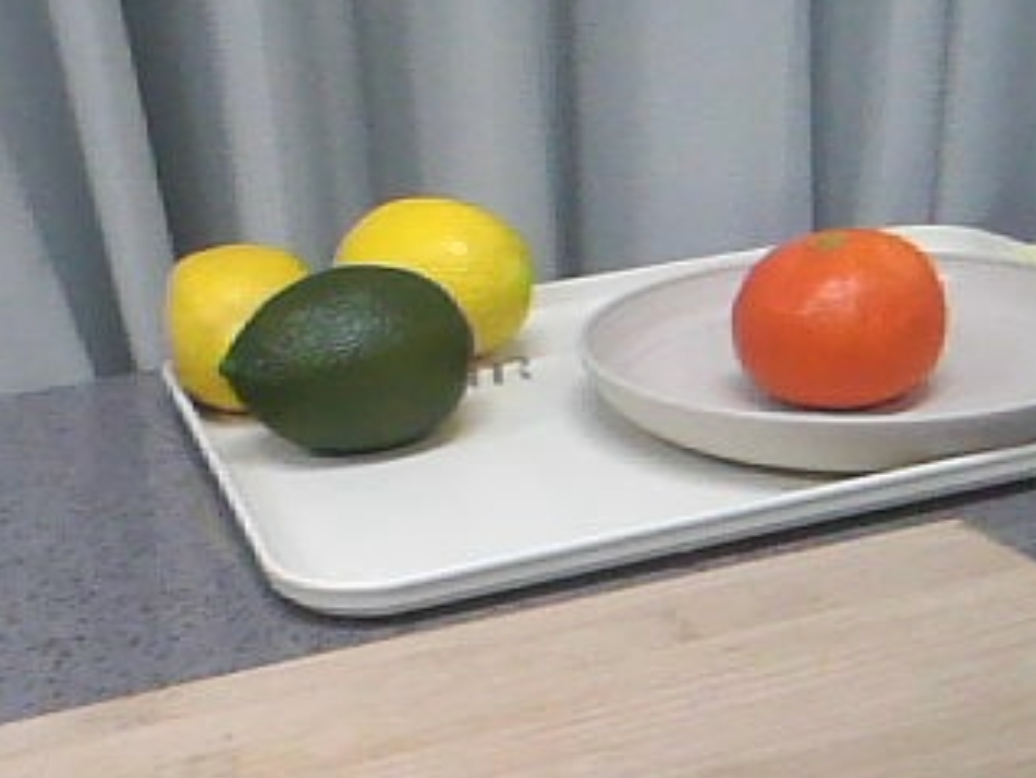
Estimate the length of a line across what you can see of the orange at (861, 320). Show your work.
Physical span ~ 6.9 cm
Opposite edges: (733, 320), (946, 320)
Span in pixels = 946 - 733 = 213 px
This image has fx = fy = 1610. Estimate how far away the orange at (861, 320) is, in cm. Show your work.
Depth = focal length * physical span / span in pixels = 1610 * 6.9 / 213 = 52.2 cm
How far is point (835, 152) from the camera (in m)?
0.785
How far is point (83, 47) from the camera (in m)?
0.626
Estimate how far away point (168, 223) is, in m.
0.680
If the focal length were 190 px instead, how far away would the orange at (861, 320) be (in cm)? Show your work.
Depth = focal length * physical span / span in pixels = 190 * 6.9 / 213 = 6.2 cm
